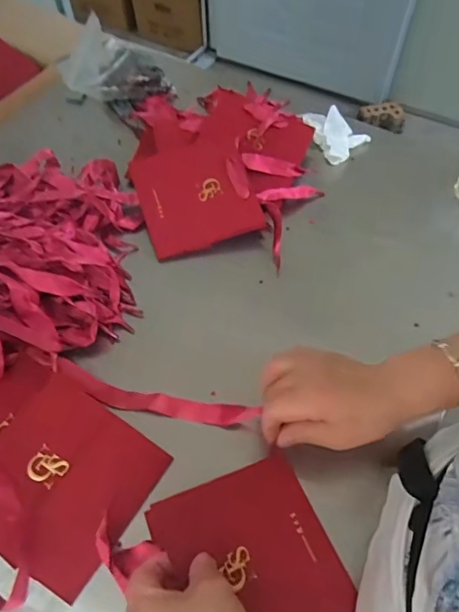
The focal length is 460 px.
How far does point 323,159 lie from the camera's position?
664 millimetres

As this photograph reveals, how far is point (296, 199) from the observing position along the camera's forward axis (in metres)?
0.61

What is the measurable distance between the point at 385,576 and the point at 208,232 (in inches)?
15.54

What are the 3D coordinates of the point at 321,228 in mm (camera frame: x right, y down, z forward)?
(119, -101, 600)

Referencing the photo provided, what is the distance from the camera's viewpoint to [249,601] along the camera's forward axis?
0.36 m

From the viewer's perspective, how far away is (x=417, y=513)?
333 millimetres

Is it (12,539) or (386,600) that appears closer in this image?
(386,600)

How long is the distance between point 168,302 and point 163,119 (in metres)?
0.36

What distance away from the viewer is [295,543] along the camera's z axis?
39.3 cm

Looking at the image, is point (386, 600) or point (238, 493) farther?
point (238, 493)

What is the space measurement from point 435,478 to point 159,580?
8.44 inches

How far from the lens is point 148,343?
905mm

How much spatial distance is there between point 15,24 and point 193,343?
805 mm

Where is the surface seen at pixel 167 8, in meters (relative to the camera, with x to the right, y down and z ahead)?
(-0.272, -1.299, 2.014)

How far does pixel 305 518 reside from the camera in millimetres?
408

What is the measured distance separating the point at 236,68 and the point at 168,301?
173.5cm

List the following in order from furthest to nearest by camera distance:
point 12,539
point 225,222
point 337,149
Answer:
point 337,149 > point 225,222 > point 12,539

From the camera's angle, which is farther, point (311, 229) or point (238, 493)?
point (311, 229)

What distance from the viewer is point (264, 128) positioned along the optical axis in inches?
25.17

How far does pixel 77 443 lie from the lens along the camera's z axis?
0.43m

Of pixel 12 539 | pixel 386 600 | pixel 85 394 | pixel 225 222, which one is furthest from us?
pixel 225 222

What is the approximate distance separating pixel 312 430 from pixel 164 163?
397mm

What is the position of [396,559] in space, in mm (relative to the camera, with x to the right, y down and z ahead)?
(120, 181, 330)
